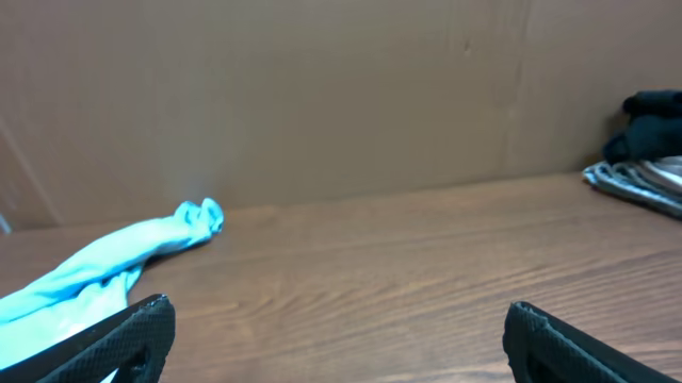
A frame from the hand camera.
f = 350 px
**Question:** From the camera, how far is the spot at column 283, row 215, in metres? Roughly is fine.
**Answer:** 0.58 metres

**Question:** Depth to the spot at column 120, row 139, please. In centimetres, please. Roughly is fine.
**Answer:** 54 centimetres

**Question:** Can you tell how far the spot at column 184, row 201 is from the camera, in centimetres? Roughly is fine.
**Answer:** 60 centimetres

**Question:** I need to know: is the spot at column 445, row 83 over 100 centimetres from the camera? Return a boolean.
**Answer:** false

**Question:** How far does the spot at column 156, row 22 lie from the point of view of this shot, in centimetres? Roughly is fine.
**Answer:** 47 centimetres

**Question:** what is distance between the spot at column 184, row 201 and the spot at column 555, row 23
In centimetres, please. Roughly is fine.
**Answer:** 68 centimetres

